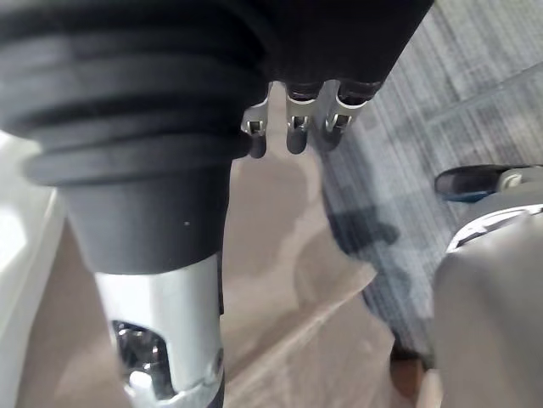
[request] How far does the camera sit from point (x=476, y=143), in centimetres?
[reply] 49.9
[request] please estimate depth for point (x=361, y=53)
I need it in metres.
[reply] 0.083
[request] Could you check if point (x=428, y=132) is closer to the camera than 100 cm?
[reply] Yes
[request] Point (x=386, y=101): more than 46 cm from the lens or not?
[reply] Yes
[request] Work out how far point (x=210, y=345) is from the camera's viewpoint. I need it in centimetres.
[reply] 6.8
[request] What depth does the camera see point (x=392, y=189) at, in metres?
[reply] 0.578
